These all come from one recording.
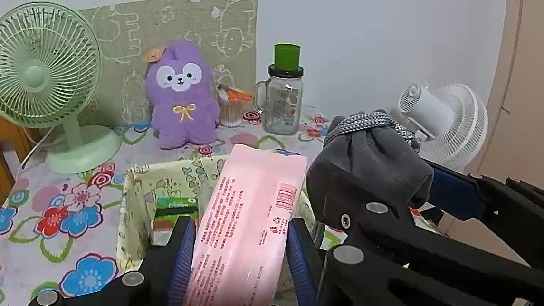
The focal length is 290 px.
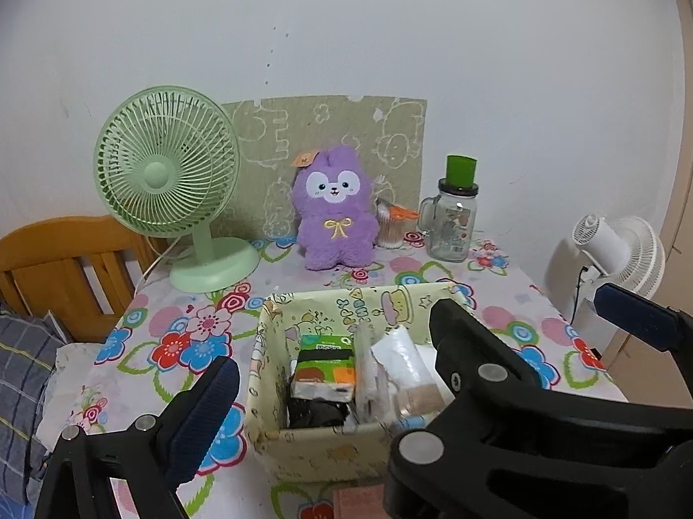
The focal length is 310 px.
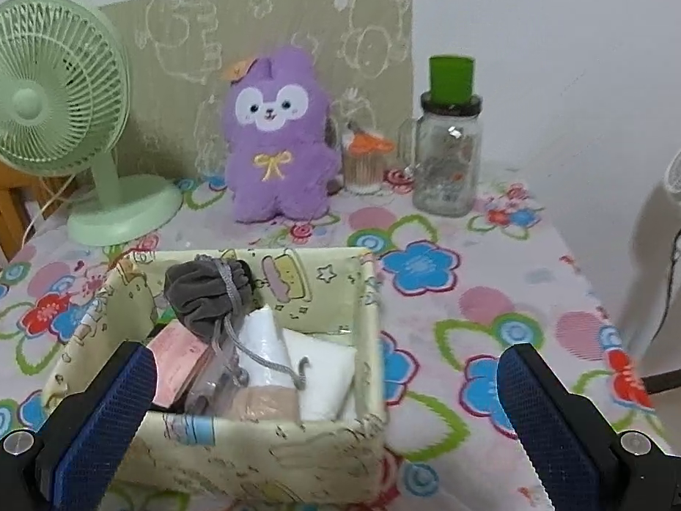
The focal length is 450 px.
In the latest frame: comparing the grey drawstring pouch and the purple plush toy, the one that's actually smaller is the grey drawstring pouch.
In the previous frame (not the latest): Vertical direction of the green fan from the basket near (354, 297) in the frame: up
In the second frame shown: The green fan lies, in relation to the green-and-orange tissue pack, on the left side of it in the image.
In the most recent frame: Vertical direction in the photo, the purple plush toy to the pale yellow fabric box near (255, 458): down.
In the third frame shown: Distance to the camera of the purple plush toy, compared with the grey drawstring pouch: farther.
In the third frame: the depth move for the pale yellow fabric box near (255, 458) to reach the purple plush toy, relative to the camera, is farther
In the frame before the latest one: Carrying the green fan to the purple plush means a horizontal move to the right in the frame.
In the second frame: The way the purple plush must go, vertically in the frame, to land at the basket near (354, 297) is down.
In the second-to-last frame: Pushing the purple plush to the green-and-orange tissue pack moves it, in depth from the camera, closer
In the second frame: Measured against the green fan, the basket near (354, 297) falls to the right in the image.
